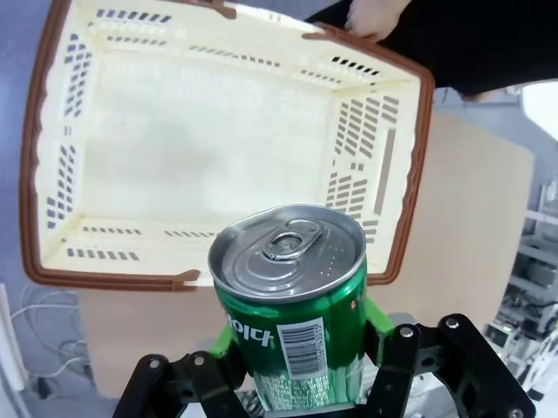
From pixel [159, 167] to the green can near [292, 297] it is 38 cm.
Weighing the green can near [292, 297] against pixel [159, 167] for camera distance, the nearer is the green can near [292, 297].
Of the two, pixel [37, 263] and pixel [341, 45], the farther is pixel [341, 45].
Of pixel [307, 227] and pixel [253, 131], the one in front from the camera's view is pixel [307, 227].
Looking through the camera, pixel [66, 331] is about 113 cm away.
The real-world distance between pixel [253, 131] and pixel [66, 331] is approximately 132 cm.
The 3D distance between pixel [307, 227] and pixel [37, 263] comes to 23 cm.
